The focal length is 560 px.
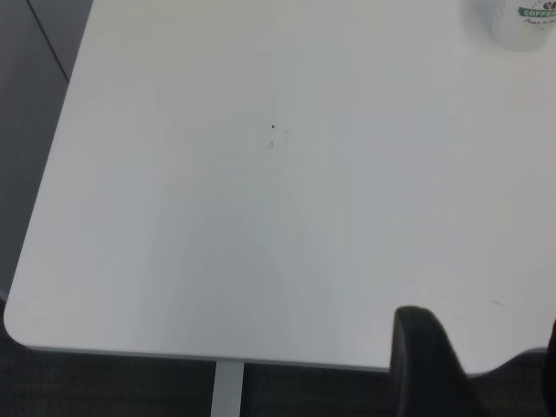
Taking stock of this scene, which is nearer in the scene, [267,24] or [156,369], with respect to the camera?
[267,24]

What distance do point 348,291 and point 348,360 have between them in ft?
0.195

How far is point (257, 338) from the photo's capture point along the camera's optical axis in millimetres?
466

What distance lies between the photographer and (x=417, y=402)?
86mm

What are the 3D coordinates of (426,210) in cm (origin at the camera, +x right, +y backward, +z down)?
(13.7, -51.8, 0.2)

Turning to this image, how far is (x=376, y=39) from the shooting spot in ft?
2.015

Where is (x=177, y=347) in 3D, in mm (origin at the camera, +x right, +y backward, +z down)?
(-83, -464, 116)

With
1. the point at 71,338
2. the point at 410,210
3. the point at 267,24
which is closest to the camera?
the point at 71,338

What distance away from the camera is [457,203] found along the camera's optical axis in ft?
1.708

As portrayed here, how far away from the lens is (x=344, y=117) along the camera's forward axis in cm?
56.8

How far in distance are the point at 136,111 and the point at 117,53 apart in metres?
0.083

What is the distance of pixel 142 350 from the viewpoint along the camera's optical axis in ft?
1.522

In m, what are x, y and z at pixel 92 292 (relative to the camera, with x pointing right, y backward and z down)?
(-0.161, -0.487, 0.073)

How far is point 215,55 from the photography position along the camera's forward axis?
0.608 meters

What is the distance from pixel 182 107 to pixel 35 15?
56.3 cm

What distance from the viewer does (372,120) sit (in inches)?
22.24

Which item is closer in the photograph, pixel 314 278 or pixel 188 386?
pixel 314 278

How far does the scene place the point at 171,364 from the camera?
120.8 cm

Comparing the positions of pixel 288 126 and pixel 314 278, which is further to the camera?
pixel 288 126

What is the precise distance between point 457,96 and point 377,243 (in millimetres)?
189

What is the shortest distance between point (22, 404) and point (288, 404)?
560 mm

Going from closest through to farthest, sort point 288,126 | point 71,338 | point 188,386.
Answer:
point 71,338 → point 288,126 → point 188,386

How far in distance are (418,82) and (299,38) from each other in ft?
0.450
